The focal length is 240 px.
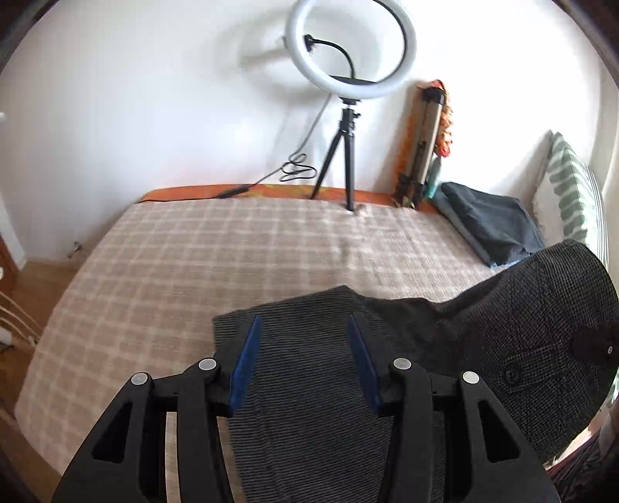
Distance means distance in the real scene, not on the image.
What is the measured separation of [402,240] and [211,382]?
1.345 feet

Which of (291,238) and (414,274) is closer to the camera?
(414,274)

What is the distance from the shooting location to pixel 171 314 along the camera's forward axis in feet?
0.822

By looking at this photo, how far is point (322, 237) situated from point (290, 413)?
0.278 m

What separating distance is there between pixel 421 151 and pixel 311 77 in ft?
0.950

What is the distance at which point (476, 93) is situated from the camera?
0.379 m

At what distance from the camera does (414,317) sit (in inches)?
9.98

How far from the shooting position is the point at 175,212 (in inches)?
16.74

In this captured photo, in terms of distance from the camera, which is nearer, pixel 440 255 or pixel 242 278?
pixel 242 278

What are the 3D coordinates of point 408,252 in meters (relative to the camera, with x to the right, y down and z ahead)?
(0.178, -0.006, 0.386)

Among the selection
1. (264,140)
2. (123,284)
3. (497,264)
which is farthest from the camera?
(264,140)

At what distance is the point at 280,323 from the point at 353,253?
0.177m

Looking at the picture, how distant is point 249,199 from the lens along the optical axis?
47.2 cm

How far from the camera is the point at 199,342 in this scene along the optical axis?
0.229 m

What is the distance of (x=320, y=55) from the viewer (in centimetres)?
35.5

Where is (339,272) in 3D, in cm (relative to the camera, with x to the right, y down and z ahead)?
(4.8, 2.3, 33.2)

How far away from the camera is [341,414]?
0.563 feet

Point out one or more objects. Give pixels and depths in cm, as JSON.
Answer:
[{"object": "plaid bedspread", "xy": [231, 252], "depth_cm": 34.7}, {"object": "pants", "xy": [317, 394], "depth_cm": 18.7}]
